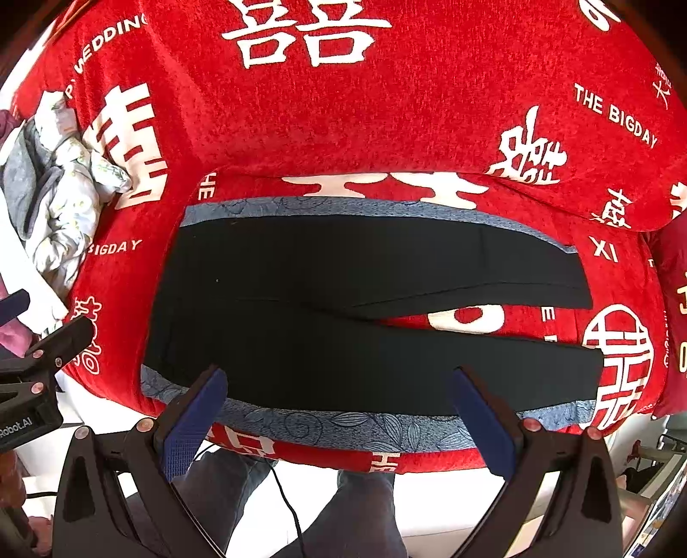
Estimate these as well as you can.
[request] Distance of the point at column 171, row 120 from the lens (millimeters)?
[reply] About 371 millimeters.
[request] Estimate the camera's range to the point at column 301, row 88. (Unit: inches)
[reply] About 12.0 inches.
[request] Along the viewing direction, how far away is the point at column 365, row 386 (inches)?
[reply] About 12.6 inches.
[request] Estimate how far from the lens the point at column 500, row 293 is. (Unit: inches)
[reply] About 13.6 inches.
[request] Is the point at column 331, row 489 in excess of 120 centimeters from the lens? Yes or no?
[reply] No.
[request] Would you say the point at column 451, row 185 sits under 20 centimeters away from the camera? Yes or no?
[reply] No.
